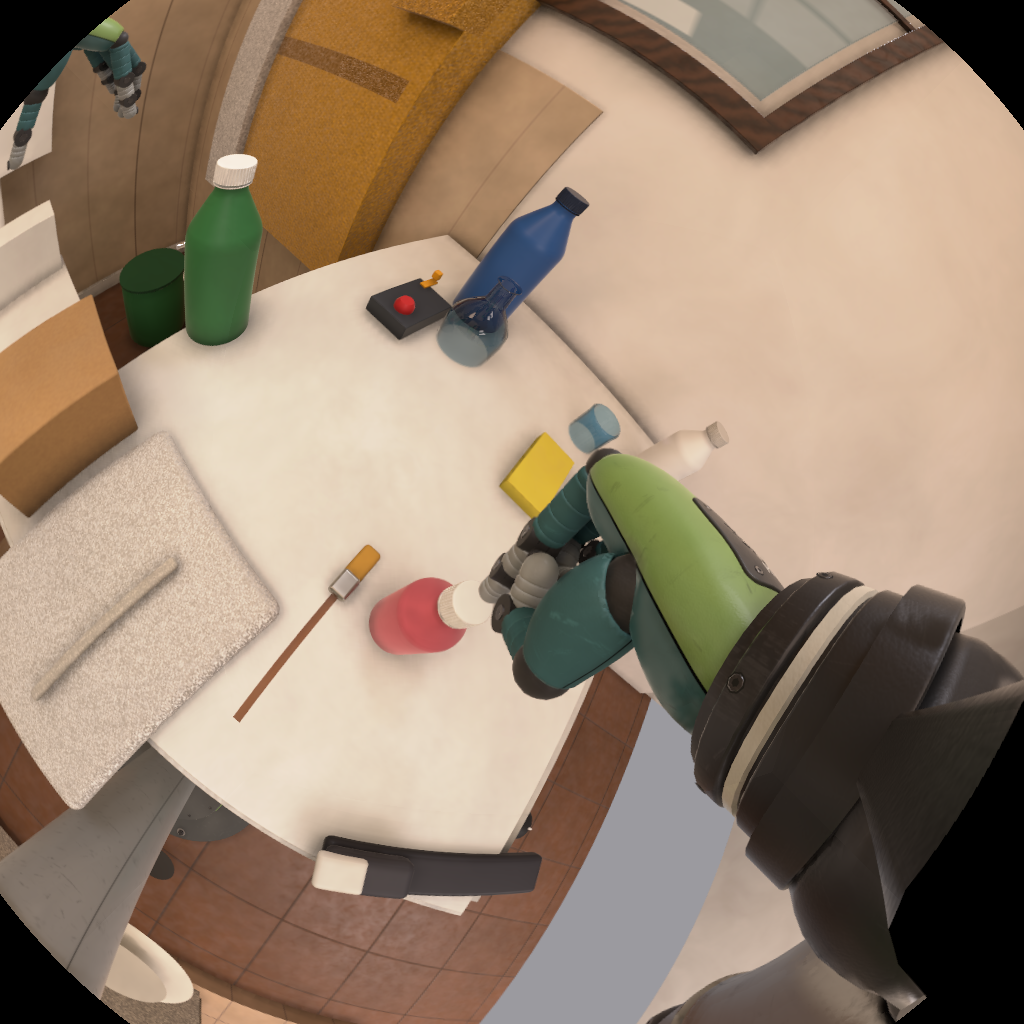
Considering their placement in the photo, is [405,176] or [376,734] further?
[405,176]

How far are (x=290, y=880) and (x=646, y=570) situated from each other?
1.451 meters

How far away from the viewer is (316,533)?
36.4 centimetres

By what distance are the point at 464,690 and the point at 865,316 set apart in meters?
0.899

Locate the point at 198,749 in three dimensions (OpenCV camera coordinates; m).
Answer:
(-0.283, 0.214, 0.217)

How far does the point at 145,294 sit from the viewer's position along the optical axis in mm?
721

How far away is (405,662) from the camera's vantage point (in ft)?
1.216

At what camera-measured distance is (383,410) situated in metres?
0.462

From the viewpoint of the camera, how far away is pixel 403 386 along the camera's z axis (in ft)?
1.617

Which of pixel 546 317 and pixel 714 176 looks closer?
pixel 714 176

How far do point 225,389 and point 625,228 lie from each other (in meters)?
0.705

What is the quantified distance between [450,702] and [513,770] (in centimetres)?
12.1

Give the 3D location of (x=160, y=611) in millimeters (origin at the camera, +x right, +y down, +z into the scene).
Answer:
(-311, 88, 232)

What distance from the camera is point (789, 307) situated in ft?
1.672

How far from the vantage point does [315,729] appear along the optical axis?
292 millimetres

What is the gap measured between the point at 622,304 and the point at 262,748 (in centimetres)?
88.6

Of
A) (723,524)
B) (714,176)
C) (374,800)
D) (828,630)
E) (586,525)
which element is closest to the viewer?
(828,630)

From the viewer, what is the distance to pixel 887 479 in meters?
0.577

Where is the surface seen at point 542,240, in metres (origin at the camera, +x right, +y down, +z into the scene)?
(0.045, -0.399, 0.468)

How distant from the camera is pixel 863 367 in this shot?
48.7cm

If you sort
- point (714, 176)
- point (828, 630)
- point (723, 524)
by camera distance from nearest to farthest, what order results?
point (828, 630), point (723, 524), point (714, 176)

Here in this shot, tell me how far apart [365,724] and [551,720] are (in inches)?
9.28

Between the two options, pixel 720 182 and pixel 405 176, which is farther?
pixel 405 176
